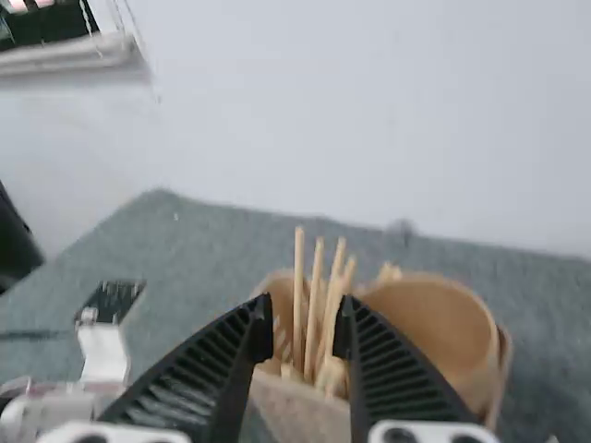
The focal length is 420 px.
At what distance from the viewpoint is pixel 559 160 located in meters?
0.422

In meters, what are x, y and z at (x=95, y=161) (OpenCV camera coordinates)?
(-0.420, -0.122, 0.842)

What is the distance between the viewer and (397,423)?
75 millimetres

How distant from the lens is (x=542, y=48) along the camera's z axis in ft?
1.199

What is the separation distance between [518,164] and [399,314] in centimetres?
28.9

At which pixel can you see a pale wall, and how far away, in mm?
(369, 111), 490 mm

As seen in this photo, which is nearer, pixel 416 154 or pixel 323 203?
pixel 416 154

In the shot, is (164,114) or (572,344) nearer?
(572,344)

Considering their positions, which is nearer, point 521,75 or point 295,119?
point 521,75

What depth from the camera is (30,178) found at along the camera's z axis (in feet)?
3.399

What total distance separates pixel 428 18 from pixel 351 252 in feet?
0.930

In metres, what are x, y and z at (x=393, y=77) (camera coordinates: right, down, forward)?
(0.097, -0.155, 0.451)

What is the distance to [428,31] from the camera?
40.4cm

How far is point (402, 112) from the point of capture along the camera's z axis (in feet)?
1.549

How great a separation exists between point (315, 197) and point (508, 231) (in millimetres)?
262

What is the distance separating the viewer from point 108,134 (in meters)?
0.762

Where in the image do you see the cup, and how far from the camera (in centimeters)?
[434, 323], 24.4 centimeters

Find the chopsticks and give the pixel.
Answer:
[316, 269]

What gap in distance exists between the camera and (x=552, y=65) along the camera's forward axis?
0.370m

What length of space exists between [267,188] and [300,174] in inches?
2.94
